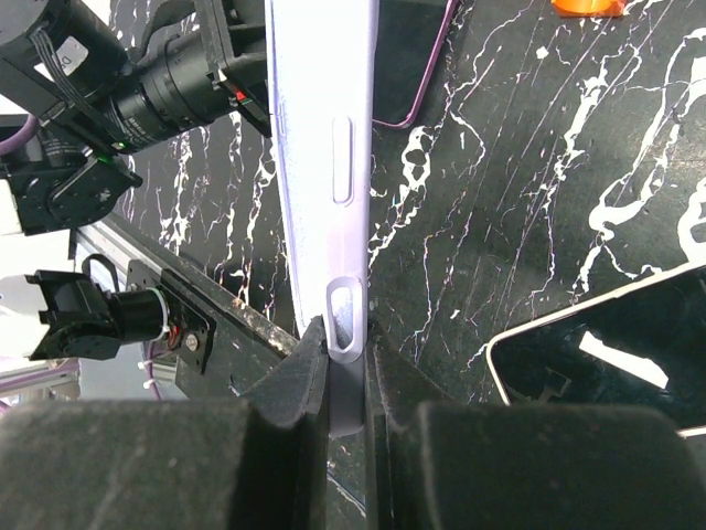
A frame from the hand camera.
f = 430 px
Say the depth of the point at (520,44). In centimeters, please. 25.4 centimeters
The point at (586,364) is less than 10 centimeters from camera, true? No
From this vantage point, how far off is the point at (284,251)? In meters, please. 0.395 meters
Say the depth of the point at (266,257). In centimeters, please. 41.0 centimeters
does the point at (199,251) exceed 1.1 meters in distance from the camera No
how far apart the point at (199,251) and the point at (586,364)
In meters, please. 0.395 meters
